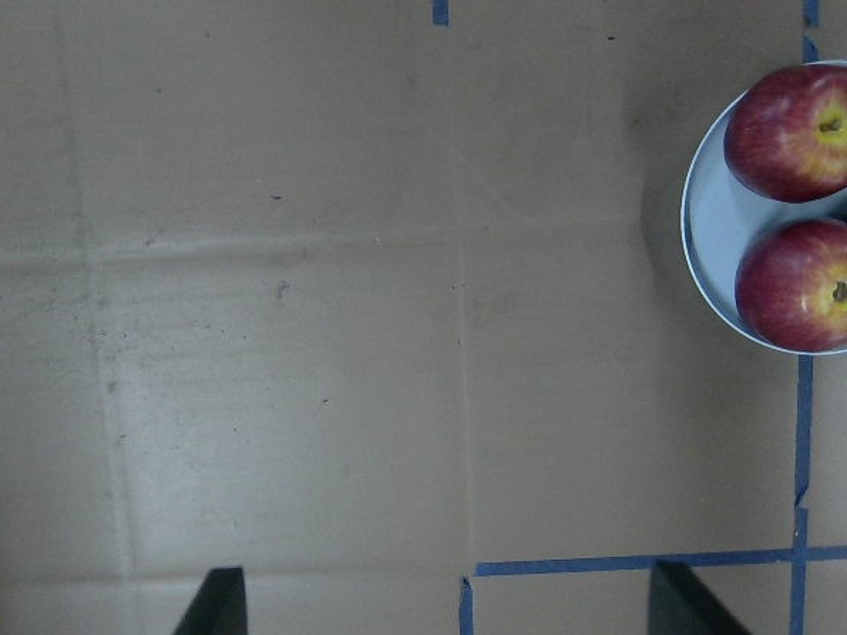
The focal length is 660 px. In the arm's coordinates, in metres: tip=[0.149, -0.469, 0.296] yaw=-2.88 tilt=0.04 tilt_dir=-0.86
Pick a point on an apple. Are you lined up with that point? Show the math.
Apple: at (785, 138)
Going straight down, the gripper lands at: (424, 398)
Error right in the picture ≈ 0.201 m
Error up in the picture ≈ 0.153 m
Picture right, in the arm's axes = (cos(yaw), sin(yaw)) = (cos(-2.88), sin(-2.88)) = (-0.966, -0.259)
Picture up, in the arm's axes = (-sin(yaw), cos(yaw)) = (0.259, -0.966)
Move = error right · picture right + error up · picture up = 0.201 · (-0.966, -0.259) + 0.153 · (0.259, -0.966) = (-0.155, -0.200) m
Target = tip + move = (0.149, -0.469) + (-0.155, -0.200) = (-0.006, -0.669) m
Length of the move = √((-0.155)² + (-0.200)²) = 0.253 m
Lined up (within 0.02 m)? 0.253 ≥ 0.02, so no
